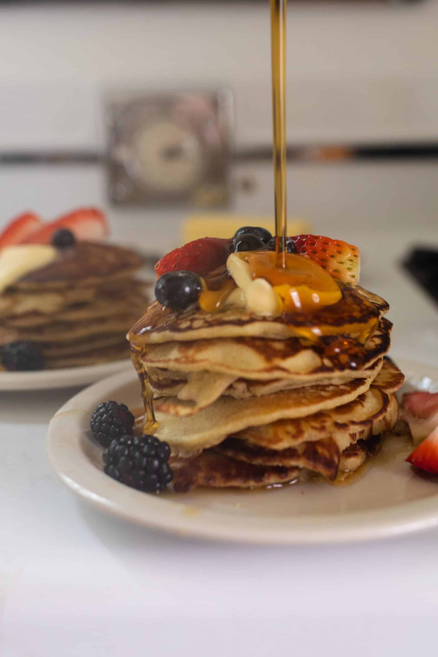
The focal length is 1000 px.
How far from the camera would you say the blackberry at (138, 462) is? Its depth is about 0.347 m.
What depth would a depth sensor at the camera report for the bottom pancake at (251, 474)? About 0.356 m from the camera.
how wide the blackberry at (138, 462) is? My estimate is 0.019 m.
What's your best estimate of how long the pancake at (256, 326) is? Probably 0.094 m.
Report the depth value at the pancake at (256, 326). 0.352 m.
